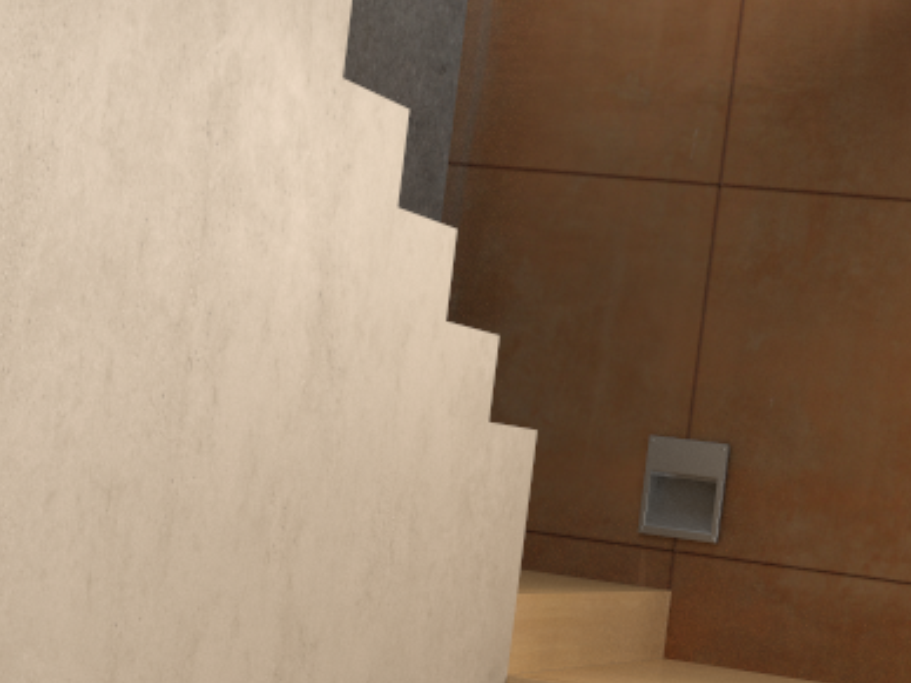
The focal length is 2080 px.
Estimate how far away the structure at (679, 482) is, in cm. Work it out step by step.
Opposite edges: (689, 439), (677, 538)
Physical size: about 26.6 cm
Size in pixels = sqrt((689 - 677)^2 + (538 - 439)^2) = 100 px
Depth = focal length * physical size / size in pixels = 2080 * 26.6 / 100 = 553.3 cm
